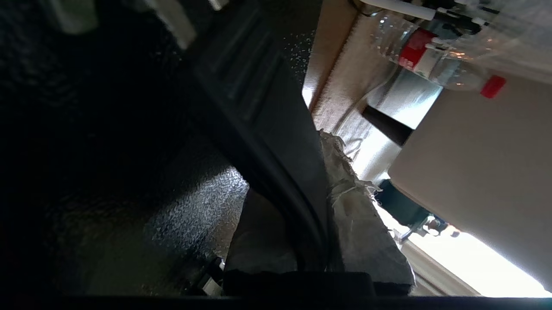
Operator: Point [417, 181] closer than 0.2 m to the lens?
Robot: No
